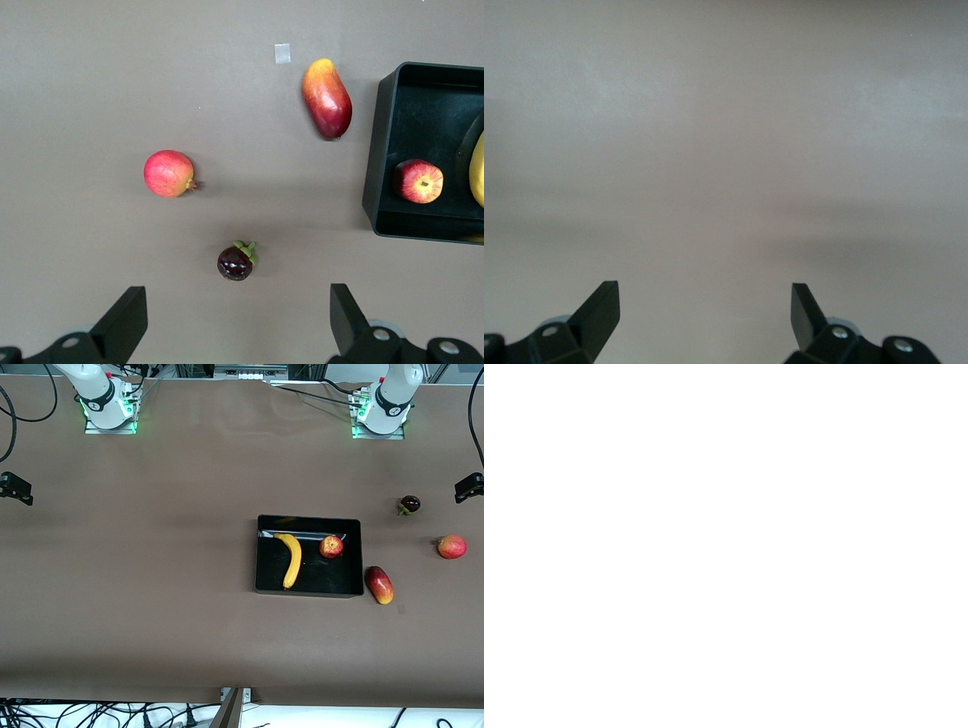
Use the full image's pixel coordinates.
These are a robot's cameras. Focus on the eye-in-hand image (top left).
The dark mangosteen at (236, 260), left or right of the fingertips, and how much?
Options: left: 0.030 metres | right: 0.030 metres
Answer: left: 0.030 metres
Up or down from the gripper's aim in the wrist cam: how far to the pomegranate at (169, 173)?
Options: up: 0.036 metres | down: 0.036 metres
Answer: up: 0.036 metres
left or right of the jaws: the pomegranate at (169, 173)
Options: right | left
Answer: left
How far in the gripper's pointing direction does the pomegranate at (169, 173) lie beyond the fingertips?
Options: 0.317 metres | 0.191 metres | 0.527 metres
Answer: 0.317 metres
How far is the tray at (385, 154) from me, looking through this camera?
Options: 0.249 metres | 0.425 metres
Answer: 0.425 metres
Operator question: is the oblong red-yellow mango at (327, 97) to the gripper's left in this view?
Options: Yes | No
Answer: No
